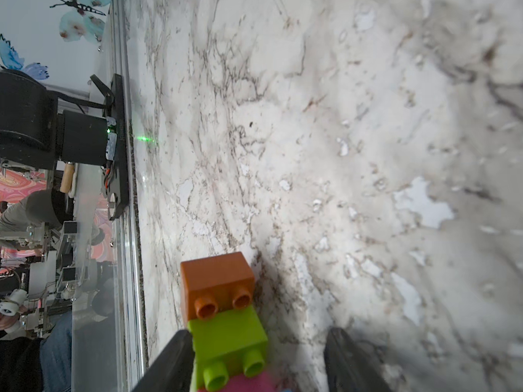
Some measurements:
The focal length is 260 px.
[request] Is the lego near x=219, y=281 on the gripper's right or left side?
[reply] left
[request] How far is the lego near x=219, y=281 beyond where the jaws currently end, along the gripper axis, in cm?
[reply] 2.3 centimetres
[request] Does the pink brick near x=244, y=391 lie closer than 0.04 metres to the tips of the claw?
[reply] yes
